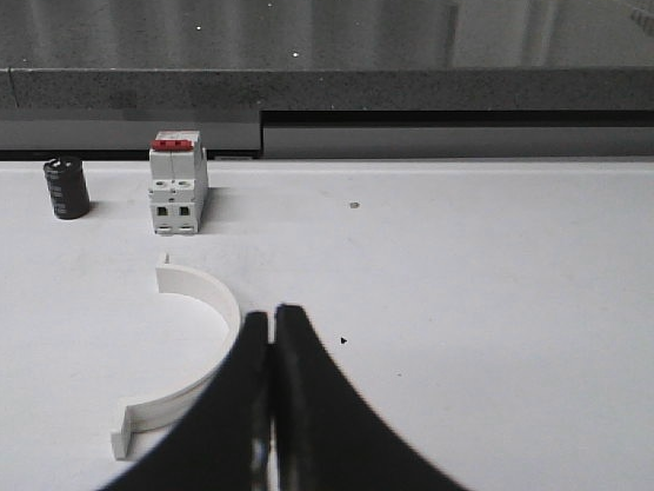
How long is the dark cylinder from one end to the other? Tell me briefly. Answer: 2.1 inches or so.
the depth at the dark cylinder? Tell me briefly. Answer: Around 18.5 inches.
